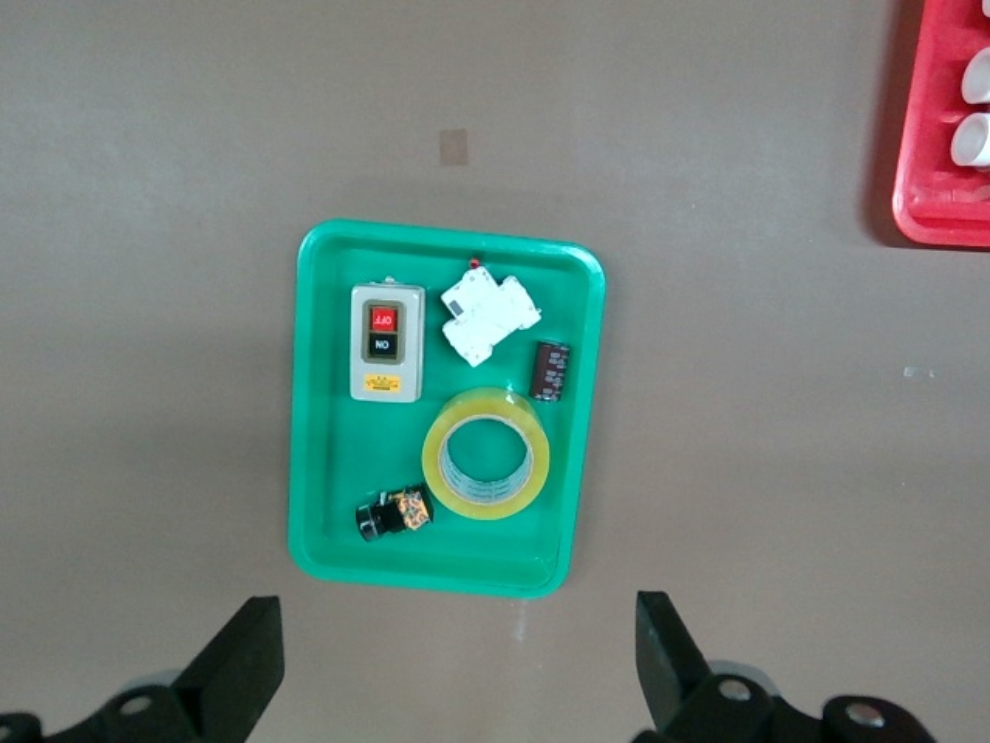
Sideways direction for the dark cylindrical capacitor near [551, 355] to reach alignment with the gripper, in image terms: left.
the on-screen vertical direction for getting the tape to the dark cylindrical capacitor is up
